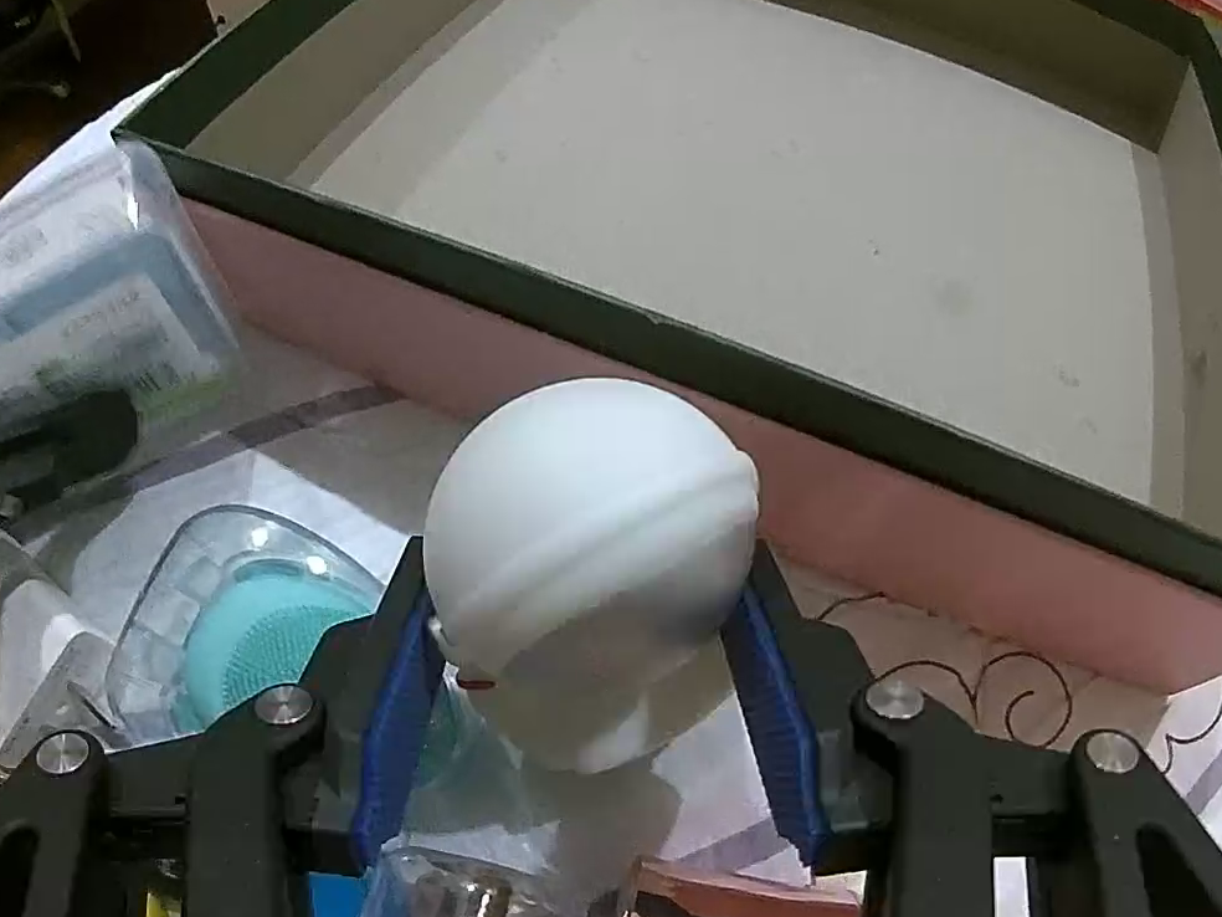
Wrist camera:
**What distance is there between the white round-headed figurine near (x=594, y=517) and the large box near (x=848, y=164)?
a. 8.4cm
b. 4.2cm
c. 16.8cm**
c.

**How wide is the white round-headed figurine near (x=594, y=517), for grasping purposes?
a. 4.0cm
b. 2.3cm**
a.

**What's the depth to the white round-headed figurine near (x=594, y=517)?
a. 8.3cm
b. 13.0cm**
a.

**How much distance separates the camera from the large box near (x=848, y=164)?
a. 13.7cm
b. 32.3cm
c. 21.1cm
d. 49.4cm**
c.

